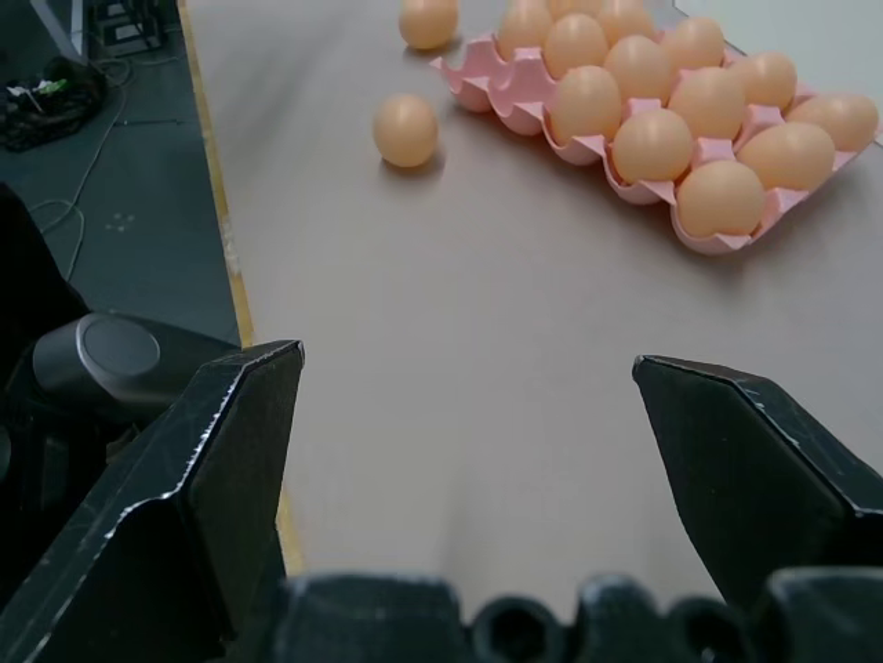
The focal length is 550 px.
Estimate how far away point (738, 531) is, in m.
0.072
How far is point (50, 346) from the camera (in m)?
0.410
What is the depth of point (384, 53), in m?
0.433
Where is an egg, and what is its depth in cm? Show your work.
Position in the image: (789, 155)
Edges: (785, 123), (785, 187)
Apparent span = 187 - 123 = 64 px
Actual span ≈ 3.2 cm
Depth = focal length · actual span / apparent span = 550 · 3.2 / 64 = 27.5 cm
